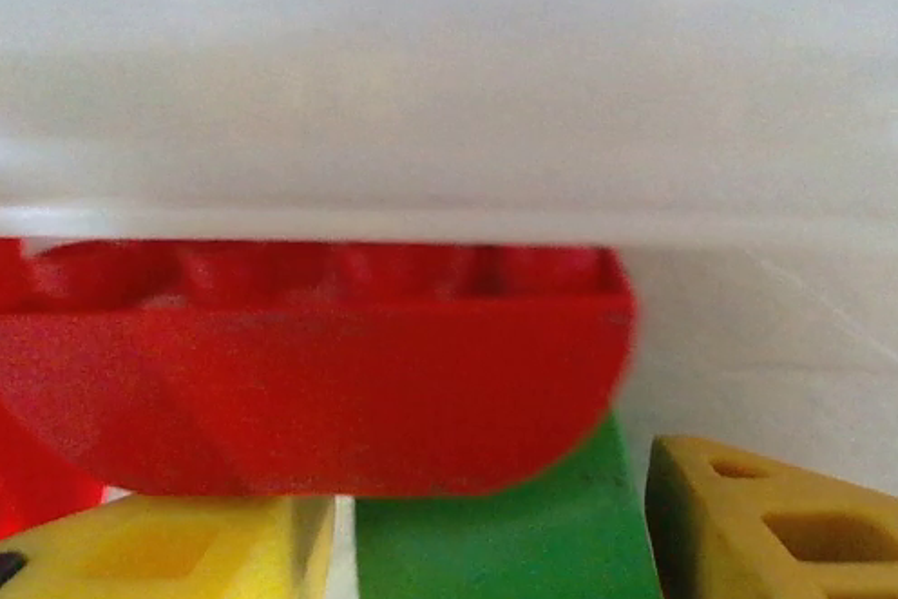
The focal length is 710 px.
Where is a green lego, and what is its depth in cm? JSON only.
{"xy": [544, 560], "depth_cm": 7.1}
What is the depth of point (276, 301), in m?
0.062
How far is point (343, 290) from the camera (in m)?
0.062
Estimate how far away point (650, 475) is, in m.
0.091
